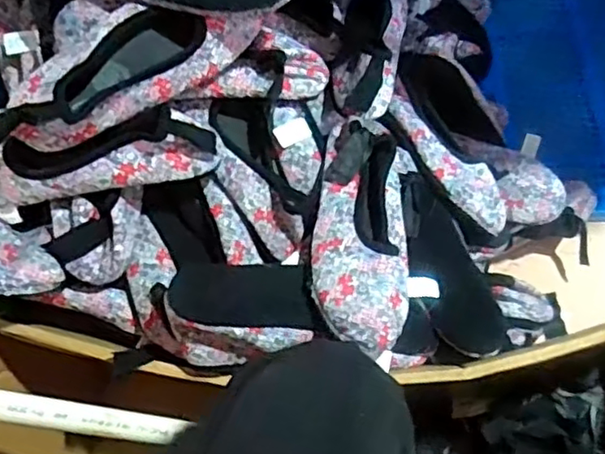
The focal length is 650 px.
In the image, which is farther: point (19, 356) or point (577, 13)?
point (577, 13)

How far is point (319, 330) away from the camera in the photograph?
0.579 metres

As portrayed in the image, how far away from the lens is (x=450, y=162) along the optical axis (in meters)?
0.722

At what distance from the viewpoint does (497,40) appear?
3.795ft

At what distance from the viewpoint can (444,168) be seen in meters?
0.715

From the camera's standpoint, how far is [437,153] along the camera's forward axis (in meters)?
0.723

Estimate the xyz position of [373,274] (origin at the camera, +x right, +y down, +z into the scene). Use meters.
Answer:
(0.063, 0.042, 0.567)

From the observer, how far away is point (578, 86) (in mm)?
1104

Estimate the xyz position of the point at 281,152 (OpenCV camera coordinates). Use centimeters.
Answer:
(-2.1, -7.6, 67.0)

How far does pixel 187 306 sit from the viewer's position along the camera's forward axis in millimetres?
560

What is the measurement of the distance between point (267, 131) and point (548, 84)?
0.663 m

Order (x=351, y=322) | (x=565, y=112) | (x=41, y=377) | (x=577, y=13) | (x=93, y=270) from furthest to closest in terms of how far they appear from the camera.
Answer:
1. (x=577, y=13)
2. (x=565, y=112)
3. (x=41, y=377)
4. (x=93, y=270)
5. (x=351, y=322)

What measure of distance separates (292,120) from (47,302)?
293 mm

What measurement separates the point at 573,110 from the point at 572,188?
242 mm

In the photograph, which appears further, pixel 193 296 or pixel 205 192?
pixel 205 192

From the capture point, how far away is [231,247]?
2.136 ft

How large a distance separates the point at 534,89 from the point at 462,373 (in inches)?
27.25

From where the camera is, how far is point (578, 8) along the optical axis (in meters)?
1.203

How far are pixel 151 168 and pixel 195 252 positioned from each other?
10.9cm

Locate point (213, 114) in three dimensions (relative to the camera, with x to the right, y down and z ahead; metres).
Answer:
(-0.089, -0.114, 0.674)

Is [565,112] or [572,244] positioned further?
[565,112]

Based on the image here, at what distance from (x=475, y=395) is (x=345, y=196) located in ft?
1.083

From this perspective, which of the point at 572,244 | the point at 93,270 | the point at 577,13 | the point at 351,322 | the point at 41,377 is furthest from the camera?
the point at 577,13
